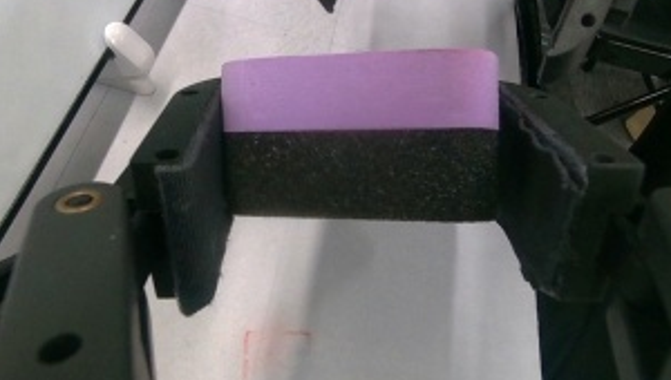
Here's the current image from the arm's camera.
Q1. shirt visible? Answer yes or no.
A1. no

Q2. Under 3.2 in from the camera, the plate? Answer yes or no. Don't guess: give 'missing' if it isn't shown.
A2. missing

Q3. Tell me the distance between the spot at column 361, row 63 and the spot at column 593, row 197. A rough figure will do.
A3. Somewhere around 2 in.

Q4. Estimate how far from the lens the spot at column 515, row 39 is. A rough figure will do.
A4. 11 in or so.

